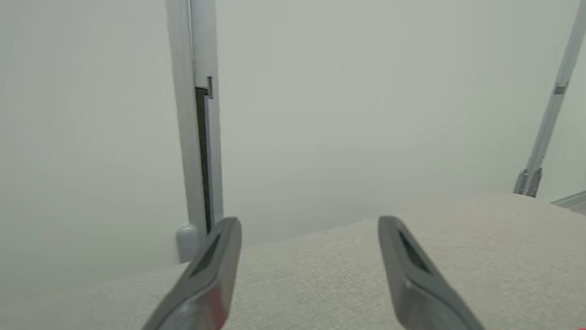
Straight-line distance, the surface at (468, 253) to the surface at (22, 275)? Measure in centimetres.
~66.1 cm
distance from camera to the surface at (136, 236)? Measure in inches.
~24.4 in
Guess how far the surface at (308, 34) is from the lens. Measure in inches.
~24.8 in
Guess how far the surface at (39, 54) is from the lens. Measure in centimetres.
~48.7 cm
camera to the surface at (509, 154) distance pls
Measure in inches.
~39.7 in
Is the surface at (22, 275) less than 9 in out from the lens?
No
